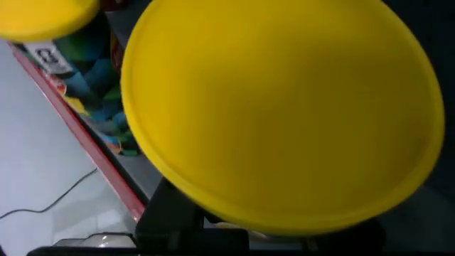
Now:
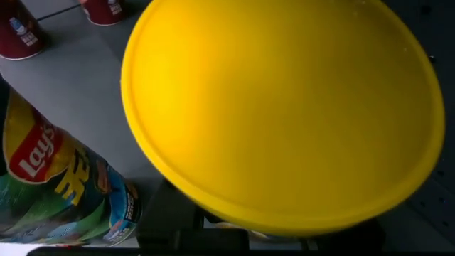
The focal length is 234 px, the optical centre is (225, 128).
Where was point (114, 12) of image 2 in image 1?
[116, 2]
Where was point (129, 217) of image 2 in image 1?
hidden
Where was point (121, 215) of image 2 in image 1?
hidden
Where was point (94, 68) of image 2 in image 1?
hidden
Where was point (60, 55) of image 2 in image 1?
hidden
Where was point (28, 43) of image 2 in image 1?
hidden
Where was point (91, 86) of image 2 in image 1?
hidden
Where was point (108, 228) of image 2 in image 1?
hidden
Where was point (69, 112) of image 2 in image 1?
hidden
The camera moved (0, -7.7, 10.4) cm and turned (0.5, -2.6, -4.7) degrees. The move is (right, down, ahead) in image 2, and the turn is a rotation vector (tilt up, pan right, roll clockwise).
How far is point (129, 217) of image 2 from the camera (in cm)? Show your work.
Same point in image 1: hidden, so can't triangulate
Depth by eye ≈ 20.5 cm
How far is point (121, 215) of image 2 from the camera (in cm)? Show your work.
Same point in image 1: hidden, so can't triangulate
Depth by eye ≈ 18.9 cm
